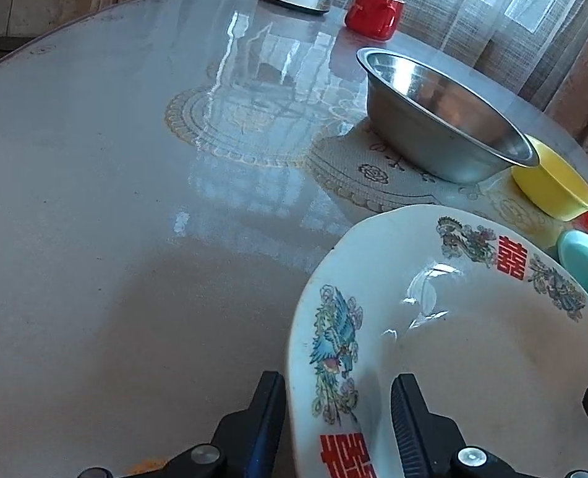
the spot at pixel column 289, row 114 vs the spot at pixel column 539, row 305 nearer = spot at pixel column 539, row 305
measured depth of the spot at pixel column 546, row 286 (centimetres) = 17.0
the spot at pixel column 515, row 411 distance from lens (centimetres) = 13.8
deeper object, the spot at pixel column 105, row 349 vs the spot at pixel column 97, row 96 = spot at pixel column 97, row 96
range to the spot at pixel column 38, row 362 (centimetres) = 10.5
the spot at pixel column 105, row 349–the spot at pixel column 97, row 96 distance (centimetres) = 19.1
